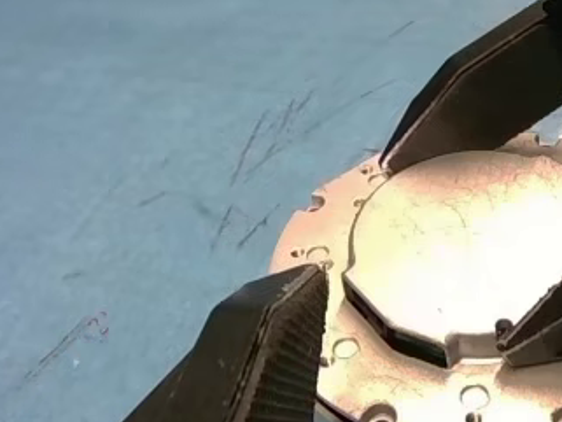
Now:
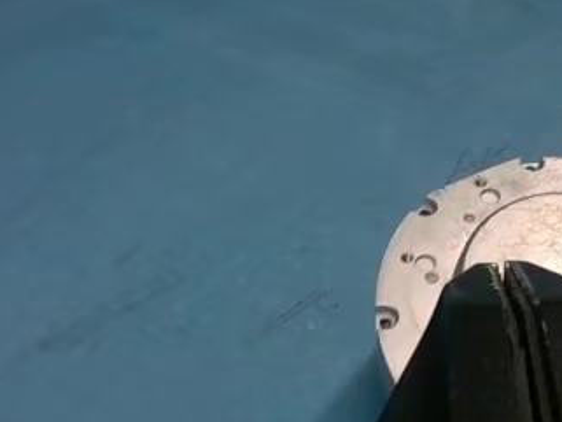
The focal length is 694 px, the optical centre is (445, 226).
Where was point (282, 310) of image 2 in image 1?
[45, 352]
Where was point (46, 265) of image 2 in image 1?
out of view
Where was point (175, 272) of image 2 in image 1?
out of view
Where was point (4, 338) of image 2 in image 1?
out of view
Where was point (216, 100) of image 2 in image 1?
out of view
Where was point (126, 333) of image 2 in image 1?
out of view
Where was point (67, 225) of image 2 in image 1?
out of view
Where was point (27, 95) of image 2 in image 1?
out of view
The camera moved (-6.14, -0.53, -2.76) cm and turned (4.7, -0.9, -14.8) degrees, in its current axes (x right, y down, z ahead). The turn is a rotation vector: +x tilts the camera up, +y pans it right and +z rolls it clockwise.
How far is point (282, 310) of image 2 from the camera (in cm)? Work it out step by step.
In image 1: (45, 352)
Lens distortion: small
Corrected for the turn = (45, 352) rotated by (-4.7, 0.9, 14.8) degrees = (28, 303)
Disparity in x = 28 - 282 = -254 px
Pixels from centre = 28 - 445 = -417 px
Depth = (focal length * move right - pixels from centre * move ahead) / disparity = (694 * (-6.14) - (-417) * (-2.76)) / (-254) = (-4261.16 - 1150.92) / (-254) = -5412.08 / (-254) = 21.3 cm
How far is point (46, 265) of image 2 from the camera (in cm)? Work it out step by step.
In image 1: out of view, so can't triangulate
Estimated depth ≈ 21.3 cm
